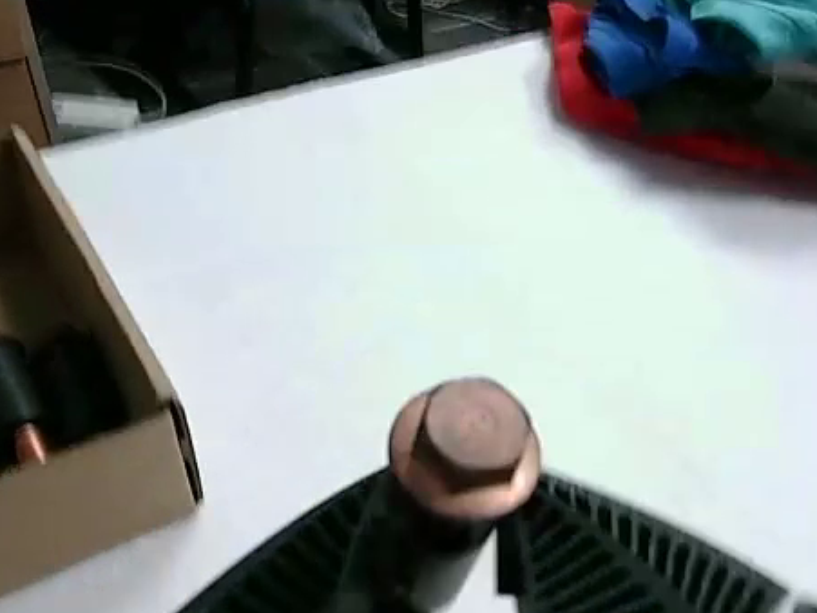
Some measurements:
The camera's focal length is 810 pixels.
the copper bolt seen at (462, 443) breadth ... 2.3 cm.
